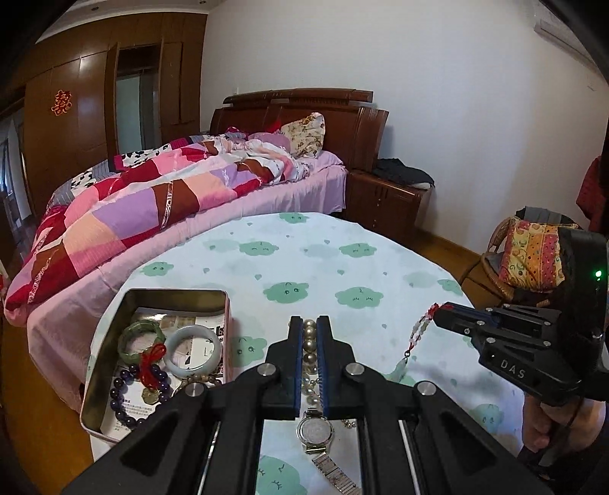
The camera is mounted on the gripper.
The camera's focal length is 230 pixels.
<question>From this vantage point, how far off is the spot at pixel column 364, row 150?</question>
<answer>58.3 in</answer>
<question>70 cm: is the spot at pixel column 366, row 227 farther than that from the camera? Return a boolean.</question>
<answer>true</answer>
